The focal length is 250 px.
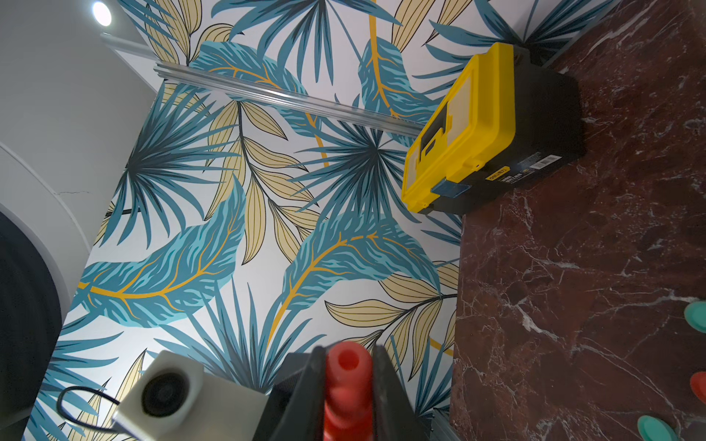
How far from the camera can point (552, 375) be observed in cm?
36.7

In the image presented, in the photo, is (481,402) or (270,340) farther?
(270,340)

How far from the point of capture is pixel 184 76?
2.354 feet

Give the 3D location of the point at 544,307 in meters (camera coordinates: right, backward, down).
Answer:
(0.320, -0.400, 0.136)

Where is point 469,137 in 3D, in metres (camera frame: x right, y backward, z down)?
(0.188, -0.381, -0.113)

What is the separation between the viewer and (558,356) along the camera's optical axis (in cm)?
36.3

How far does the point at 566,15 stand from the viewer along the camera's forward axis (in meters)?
0.430

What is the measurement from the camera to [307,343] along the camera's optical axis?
64.5cm

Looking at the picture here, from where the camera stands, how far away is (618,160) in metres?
0.332

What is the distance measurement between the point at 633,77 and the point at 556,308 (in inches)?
12.43

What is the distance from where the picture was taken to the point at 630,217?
30.8 cm

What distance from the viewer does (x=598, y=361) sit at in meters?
0.313

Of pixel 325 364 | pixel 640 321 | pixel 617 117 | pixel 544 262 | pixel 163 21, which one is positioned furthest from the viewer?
pixel 163 21

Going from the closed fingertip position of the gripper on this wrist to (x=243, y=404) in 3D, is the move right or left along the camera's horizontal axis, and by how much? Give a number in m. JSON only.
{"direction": "left", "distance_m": 0.065}

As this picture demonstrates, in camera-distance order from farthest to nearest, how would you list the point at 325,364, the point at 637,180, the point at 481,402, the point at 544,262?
the point at 481,402 → the point at 544,262 → the point at 637,180 → the point at 325,364

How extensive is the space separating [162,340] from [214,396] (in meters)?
0.610

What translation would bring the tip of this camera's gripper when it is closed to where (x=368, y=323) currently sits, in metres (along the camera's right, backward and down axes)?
(0.059, -0.580, 0.222)

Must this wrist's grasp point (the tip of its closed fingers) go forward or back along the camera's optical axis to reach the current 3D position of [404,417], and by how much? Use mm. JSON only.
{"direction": "back", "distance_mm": 34}

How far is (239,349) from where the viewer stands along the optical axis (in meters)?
0.620

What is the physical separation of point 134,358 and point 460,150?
32.58 inches

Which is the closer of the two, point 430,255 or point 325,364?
point 325,364

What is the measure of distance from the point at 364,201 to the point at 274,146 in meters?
0.308

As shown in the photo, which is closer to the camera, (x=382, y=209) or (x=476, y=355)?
(x=476, y=355)

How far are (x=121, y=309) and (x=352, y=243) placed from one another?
0.587 m

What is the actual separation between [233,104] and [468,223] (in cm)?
74.7

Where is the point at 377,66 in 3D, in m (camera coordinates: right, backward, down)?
(0.076, -0.607, -0.344)

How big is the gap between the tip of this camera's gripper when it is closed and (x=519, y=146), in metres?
0.386
